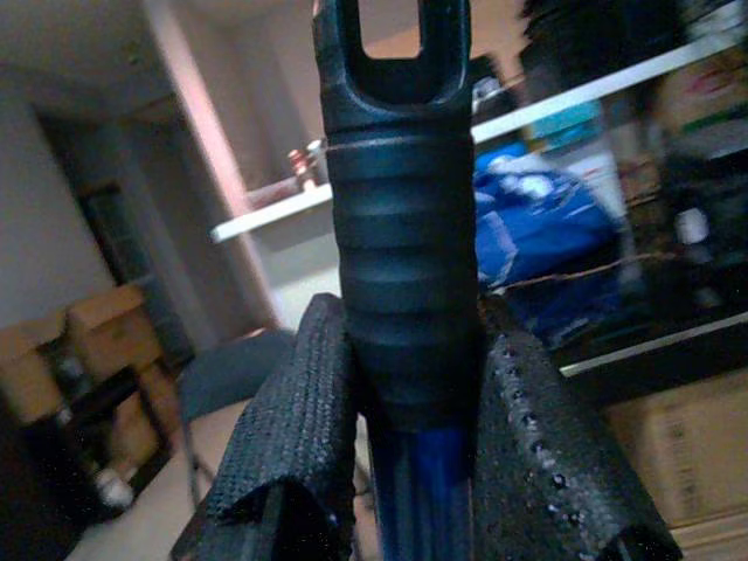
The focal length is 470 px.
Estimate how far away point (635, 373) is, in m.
0.546
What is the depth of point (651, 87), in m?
0.974
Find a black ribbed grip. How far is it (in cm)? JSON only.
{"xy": [395, 113], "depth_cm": 6.7}
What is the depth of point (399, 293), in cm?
7.3
